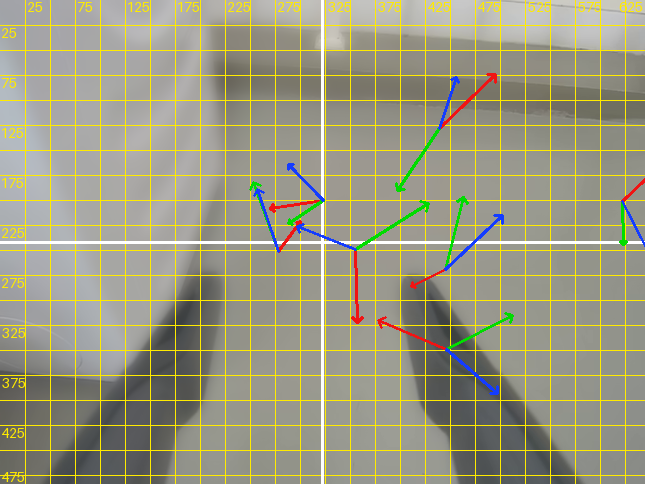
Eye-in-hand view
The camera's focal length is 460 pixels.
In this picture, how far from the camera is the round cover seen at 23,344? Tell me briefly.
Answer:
Somewhere near 421 millimeters.
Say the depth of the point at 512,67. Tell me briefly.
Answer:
Roughly 967 millimeters from the viewpoint.
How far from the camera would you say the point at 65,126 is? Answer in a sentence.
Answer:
It's about 278 millimeters away.
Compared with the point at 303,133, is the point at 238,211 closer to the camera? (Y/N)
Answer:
Y
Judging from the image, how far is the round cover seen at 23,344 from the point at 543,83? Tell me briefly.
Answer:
About 977 millimeters.
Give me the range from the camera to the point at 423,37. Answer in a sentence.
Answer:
It's about 1065 millimeters away.
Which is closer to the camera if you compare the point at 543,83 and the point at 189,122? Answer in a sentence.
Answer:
The point at 189,122 is closer.
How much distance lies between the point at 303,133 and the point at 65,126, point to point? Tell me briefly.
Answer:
Around 604 millimeters.
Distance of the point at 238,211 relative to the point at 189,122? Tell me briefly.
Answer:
About 189 millimeters apart.
